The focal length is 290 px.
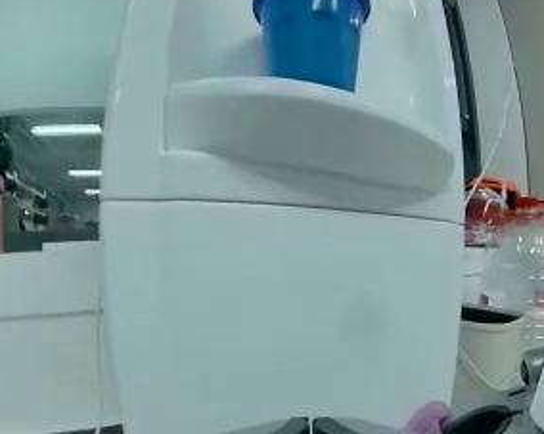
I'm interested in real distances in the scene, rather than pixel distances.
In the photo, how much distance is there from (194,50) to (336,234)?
0.485ft

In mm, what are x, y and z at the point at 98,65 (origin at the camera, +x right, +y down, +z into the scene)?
(-473, -427, 730)

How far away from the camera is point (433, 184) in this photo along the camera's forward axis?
0.703ft

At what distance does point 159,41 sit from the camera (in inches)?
5.65

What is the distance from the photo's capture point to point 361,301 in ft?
0.586

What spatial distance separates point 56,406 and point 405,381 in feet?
1.614

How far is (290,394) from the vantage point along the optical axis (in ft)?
0.491

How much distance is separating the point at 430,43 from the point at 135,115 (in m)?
0.296

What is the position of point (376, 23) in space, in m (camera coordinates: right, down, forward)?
(0.097, -0.197, 0.261)

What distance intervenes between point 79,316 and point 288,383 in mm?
373

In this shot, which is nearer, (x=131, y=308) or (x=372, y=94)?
(x=131, y=308)

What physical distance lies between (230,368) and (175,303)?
0.151 feet

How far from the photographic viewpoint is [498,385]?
1.468ft

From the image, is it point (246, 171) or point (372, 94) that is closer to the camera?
point (246, 171)

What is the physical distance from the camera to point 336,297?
170 millimetres

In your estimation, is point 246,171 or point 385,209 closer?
point 246,171

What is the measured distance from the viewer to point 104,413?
35.7 centimetres

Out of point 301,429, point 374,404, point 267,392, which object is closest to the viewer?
point 301,429

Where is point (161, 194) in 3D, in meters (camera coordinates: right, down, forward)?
(-0.052, -0.012, 0.137)

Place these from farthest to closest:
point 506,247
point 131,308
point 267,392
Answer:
point 506,247 > point 267,392 > point 131,308

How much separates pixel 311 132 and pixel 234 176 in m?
0.046

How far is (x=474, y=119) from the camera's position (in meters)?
1.307

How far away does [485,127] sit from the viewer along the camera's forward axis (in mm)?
1258
